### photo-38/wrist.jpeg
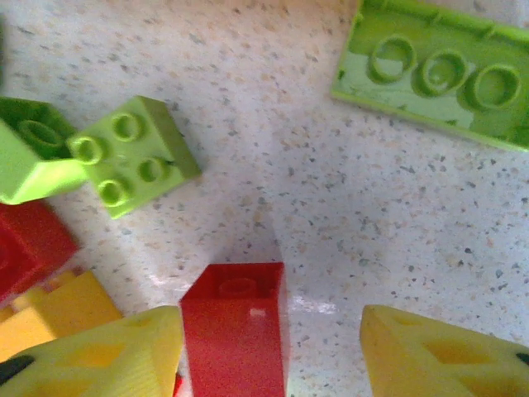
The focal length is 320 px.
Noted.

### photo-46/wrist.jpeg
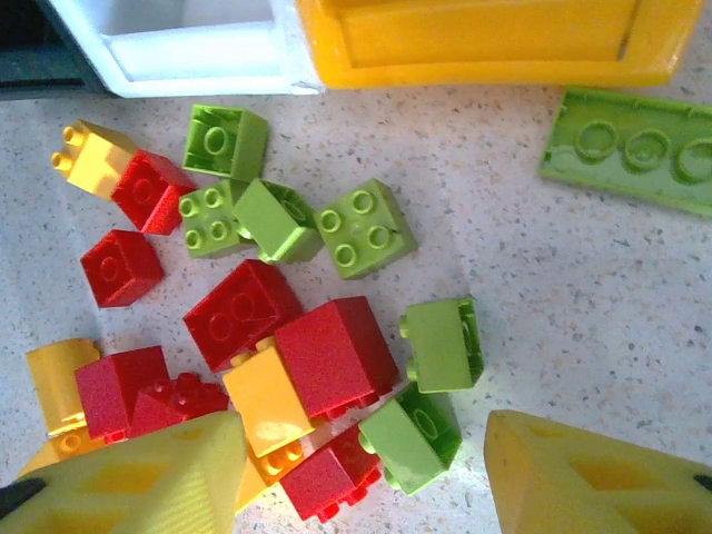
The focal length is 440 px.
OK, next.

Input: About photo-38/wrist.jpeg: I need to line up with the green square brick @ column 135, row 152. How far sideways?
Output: Left by 0.045 m.
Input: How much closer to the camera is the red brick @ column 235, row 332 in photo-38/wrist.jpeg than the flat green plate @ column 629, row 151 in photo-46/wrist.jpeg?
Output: 0.050 m.
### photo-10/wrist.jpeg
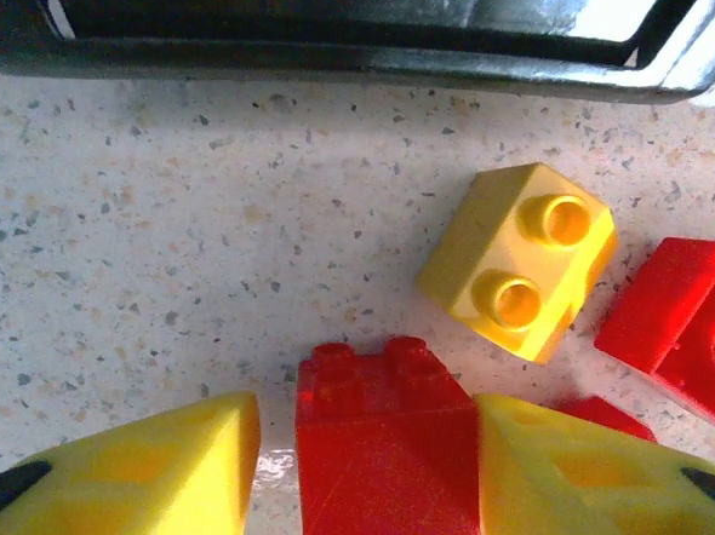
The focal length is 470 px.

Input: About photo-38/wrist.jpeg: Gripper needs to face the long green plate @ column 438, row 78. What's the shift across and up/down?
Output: Right by 0.054 m, then up by 0.062 m.
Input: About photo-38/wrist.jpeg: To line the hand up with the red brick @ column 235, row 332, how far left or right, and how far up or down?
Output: Left by 0.011 m, then down by 0.008 m.
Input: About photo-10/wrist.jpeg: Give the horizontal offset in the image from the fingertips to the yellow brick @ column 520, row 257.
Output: Right by 0.027 m.
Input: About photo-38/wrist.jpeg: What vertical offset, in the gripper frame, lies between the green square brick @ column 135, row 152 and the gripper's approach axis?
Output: Up by 0.039 m.
